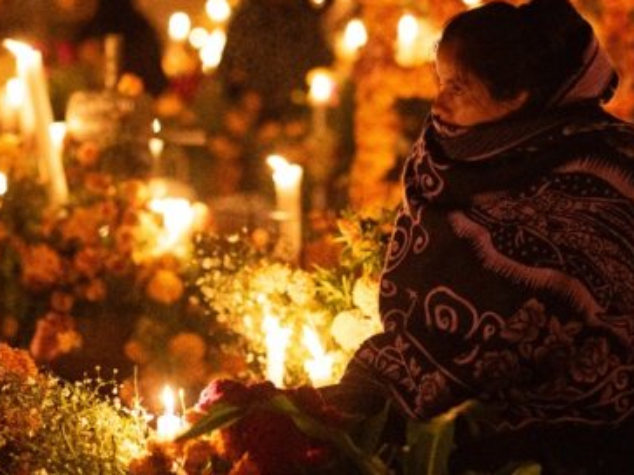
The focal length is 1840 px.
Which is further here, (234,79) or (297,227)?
(234,79)

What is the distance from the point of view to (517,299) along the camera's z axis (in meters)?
4.06

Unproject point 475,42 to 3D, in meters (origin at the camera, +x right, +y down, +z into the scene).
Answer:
(0.36, -0.44, 4.17)

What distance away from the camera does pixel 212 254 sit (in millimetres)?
7224

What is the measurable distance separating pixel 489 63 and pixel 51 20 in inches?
351

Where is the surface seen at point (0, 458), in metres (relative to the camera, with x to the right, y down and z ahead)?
(-0.78, 0.55, 4.57)

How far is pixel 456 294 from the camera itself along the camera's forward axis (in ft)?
13.7

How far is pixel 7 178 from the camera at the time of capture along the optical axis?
745cm

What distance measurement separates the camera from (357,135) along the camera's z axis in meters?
9.47

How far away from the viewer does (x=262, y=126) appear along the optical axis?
10768 millimetres

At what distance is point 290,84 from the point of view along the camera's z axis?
33.1 feet

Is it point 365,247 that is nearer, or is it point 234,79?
point 365,247

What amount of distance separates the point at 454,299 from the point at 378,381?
31cm

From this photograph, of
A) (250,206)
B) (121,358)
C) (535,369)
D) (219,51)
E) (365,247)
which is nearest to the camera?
(535,369)

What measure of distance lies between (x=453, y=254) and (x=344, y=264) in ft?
5.25

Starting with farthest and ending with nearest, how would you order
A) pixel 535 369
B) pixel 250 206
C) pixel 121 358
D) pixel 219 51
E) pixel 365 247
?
pixel 219 51 → pixel 250 206 → pixel 121 358 → pixel 365 247 → pixel 535 369

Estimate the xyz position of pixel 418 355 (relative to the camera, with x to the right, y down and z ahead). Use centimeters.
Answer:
(23, 27, 424)

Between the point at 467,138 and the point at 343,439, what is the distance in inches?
32.8

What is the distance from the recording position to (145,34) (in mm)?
10504

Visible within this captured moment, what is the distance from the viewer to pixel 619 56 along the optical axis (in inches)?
338

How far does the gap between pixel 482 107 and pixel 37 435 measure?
1.33m

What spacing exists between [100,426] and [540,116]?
4.18 ft

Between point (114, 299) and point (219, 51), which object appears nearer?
point (114, 299)
